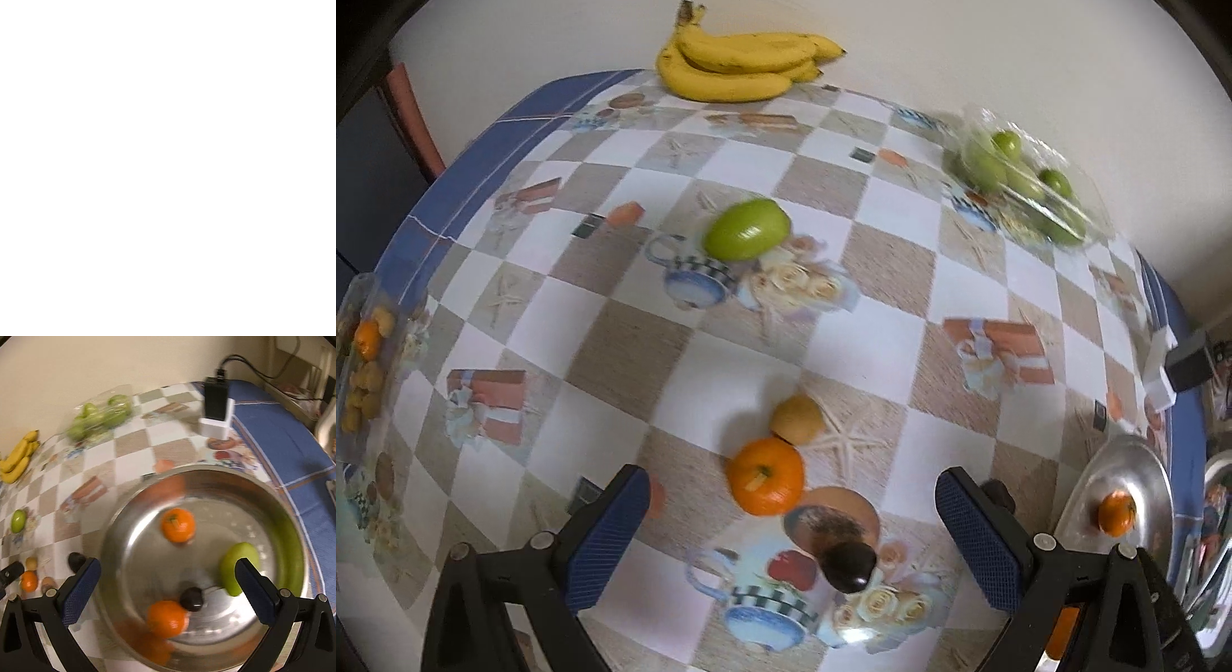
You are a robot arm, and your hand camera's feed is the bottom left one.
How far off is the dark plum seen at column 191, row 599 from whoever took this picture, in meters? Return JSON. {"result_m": 0.132}
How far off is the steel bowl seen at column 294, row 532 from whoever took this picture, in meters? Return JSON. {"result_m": 0.129}
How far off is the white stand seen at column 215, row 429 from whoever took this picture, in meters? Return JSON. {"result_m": 0.226}
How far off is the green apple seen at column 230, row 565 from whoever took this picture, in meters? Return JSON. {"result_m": 0.128}
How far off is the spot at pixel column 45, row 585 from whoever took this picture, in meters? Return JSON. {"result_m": 0.178}
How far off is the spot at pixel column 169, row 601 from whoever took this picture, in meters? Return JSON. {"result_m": 0.133}
